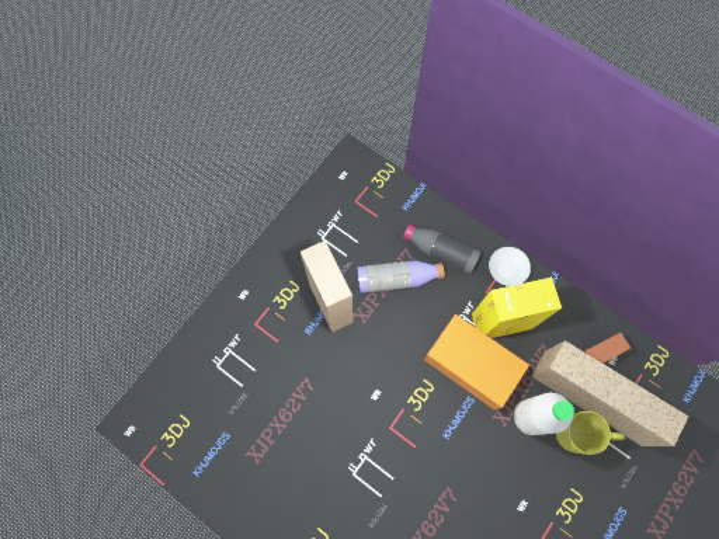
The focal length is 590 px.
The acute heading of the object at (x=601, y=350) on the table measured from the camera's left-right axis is 27 deg.
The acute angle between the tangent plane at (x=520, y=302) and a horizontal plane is 0 deg.
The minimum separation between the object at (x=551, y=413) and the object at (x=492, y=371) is 3.0 cm.
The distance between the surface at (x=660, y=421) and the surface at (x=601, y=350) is 16.0 cm.
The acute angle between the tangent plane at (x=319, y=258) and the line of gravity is 90 deg.
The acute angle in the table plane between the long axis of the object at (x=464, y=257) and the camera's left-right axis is 27 deg.
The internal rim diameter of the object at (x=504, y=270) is 7.8 cm.
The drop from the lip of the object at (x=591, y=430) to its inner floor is 7.2 cm.
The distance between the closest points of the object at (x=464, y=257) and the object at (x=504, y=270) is 2.3 cm.
